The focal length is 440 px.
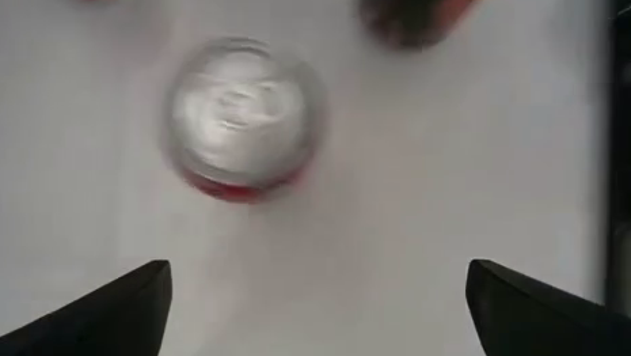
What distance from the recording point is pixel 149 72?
0.276m

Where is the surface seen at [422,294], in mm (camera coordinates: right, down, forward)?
(67, 74, 281)

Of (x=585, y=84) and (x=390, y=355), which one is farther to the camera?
(x=585, y=84)

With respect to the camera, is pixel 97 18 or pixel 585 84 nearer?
pixel 97 18

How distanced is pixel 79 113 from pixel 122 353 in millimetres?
236

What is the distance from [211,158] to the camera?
10.82 inches

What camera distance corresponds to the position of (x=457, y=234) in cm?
28.7

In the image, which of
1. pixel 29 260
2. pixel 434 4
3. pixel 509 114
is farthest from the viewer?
pixel 509 114

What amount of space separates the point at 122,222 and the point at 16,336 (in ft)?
0.712

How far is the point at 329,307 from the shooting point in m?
0.274

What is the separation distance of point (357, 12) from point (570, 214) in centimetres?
18.8

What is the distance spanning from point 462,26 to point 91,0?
24.1cm

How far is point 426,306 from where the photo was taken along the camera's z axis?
0.281 m

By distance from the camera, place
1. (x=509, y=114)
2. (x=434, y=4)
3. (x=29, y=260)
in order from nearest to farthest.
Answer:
(x=434, y=4) < (x=29, y=260) < (x=509, y=114)

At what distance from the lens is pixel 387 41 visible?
0.961 ft

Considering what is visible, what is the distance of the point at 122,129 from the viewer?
0.271 metres

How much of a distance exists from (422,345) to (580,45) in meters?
0.220

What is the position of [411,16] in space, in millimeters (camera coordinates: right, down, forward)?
(51, -87, 248)

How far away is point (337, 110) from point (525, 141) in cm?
12.3

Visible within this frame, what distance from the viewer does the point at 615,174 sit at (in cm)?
30.1

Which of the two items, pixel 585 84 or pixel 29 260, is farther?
pixel 585 84

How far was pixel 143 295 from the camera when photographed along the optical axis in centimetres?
8.4

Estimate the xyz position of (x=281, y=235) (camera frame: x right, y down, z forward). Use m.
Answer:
(-0.022, 0.037, 0.275)
